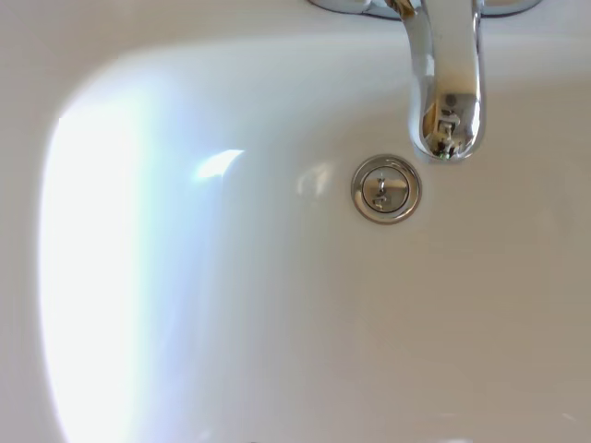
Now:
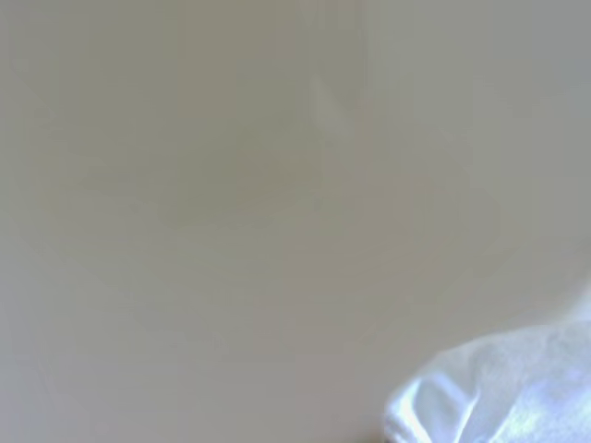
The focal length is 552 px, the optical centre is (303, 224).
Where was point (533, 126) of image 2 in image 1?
out of view
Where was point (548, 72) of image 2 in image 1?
out of view
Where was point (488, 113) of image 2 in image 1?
out of view
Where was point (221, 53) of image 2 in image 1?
[476, 287]
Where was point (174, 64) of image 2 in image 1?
[448, 293]
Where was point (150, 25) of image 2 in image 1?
[436, 270]
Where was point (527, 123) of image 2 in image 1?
out of view
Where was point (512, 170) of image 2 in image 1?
out of view
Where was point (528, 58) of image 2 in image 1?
out of view
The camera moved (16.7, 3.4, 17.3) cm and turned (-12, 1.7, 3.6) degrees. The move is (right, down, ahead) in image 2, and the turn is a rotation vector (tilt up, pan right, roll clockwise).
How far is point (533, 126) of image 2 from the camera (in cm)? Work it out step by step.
In image 1: out of view, so can't triangulate
Depth by eye ≈ 30.3 cm
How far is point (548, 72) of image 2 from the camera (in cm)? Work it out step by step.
In image 1: out of view, so can't triangulate
Depth by eye ≈ 30.0 cm
